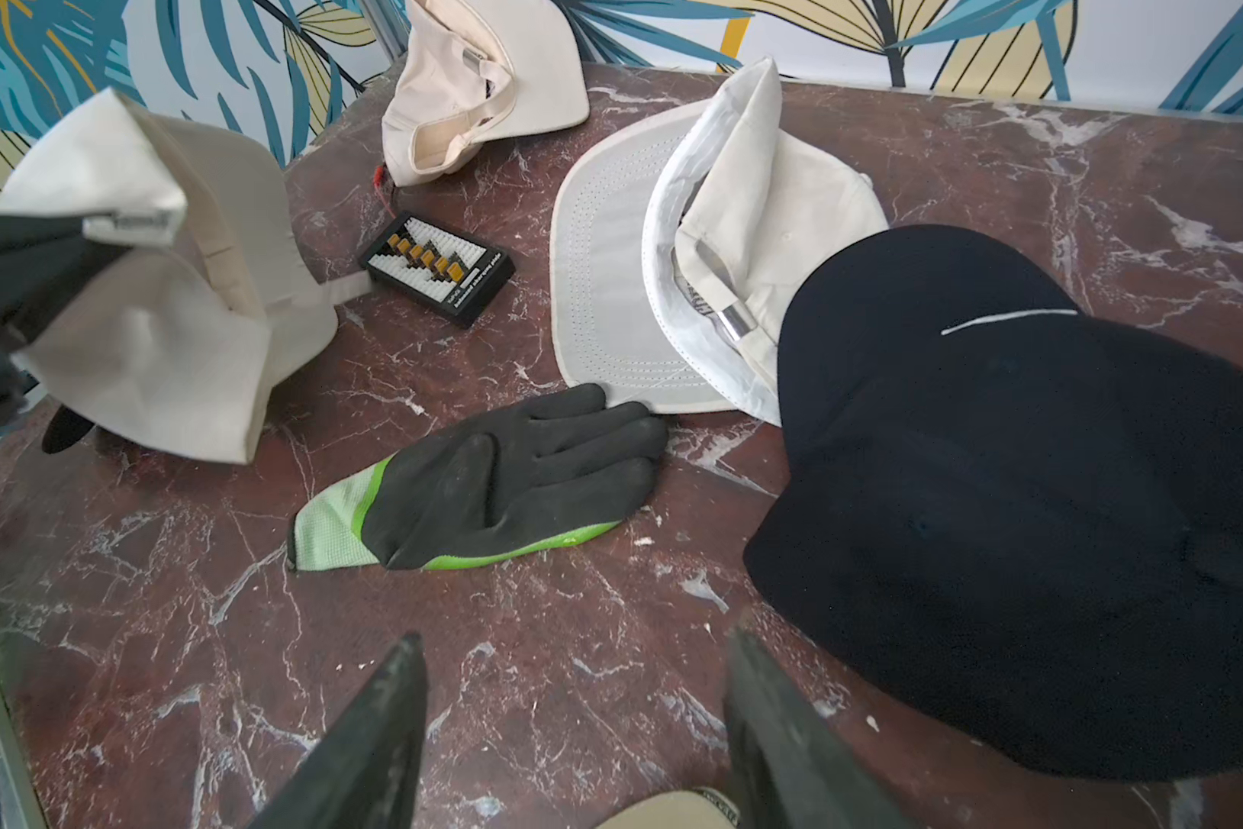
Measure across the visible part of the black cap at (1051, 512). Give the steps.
Physical size ~ 14.2 cm
Opposite edges: (942, 722), (1146, 330)
Apparent size = sqrt((1146 - 942)**2 + (722 - 330)**2) = 442 px
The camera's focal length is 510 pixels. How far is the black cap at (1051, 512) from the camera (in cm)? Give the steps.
Distance from the camera = focal length * physical size / apparent size = 510 * 14.2 / 442 = 16.4 cm
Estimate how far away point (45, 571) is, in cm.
40.7
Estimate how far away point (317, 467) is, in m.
0.38
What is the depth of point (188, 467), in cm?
42.1
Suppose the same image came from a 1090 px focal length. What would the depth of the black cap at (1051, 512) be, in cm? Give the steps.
Distance from the camera = focal length * physical size / apparent size = 1090 * 14.2 / 442 = 35.0 cm
